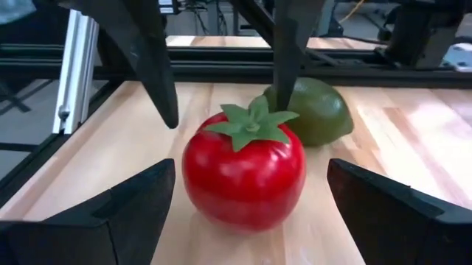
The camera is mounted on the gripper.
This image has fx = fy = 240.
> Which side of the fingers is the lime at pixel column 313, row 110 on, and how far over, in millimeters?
right: 49 millimetres
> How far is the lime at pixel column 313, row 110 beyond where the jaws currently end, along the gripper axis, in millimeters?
about 78 millimetres
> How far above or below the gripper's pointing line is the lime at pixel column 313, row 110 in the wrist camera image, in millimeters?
up: 7 millimetres
